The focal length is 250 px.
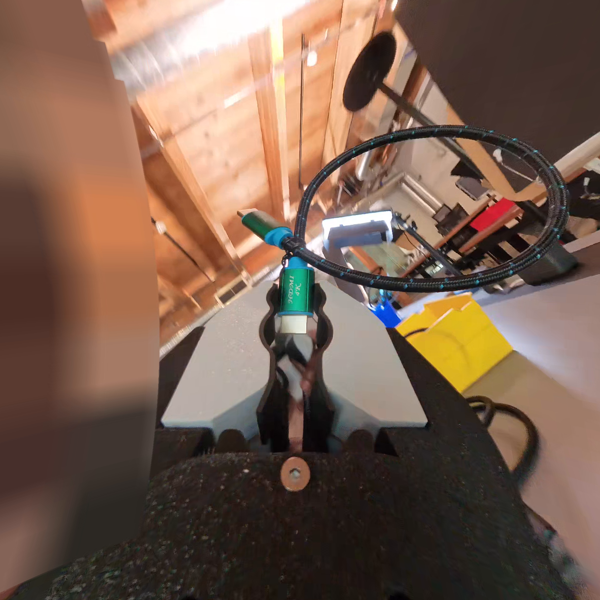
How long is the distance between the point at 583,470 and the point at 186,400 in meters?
0.284

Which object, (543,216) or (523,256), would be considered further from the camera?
(543,216)

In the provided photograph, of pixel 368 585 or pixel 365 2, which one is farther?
pixel 365 2

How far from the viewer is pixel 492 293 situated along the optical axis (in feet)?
2.085

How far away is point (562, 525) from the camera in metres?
0.168

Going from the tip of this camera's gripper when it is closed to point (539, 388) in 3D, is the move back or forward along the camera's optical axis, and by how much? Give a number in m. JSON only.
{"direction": "forward", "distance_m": 0.134}

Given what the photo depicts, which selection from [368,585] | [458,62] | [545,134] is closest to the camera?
[368,585]

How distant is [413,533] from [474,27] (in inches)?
24.01

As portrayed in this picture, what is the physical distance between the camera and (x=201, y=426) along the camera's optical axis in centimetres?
6.2

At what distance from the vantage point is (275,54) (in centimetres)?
226.3

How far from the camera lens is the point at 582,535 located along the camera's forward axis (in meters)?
0.157

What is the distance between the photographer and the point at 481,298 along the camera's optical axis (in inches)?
26.26

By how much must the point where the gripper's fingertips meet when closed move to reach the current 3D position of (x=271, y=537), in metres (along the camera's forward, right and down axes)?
(-0.103, -0.003, 0.048)

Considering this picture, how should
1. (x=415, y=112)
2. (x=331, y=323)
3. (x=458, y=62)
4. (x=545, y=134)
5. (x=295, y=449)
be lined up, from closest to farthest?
(x=331, y=323) → (x=295, y=449) → (x=545, y=134) → (x=458, y=62) → (x=415, y=112)

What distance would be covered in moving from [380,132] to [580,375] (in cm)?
449.4

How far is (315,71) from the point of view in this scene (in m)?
3.168

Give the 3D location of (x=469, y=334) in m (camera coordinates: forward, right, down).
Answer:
(0.377, 0.254, 0.052)

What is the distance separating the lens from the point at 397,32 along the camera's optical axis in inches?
109.47

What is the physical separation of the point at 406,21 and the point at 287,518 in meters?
0.741

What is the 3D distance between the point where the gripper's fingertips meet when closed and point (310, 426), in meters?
0.103

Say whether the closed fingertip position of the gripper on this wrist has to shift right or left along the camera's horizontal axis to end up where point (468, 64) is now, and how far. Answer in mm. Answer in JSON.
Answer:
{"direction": "right", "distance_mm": 272}

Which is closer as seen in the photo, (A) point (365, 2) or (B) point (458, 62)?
(B) point (458, 62)

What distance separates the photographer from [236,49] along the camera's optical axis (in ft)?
7.782

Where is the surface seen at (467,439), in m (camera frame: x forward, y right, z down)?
(0.060, 0.040, 0.033)

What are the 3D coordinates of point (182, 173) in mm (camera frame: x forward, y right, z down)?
(2559, -1196, -1285)

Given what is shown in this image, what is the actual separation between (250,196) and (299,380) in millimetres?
4425

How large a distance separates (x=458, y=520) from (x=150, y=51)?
2100mm
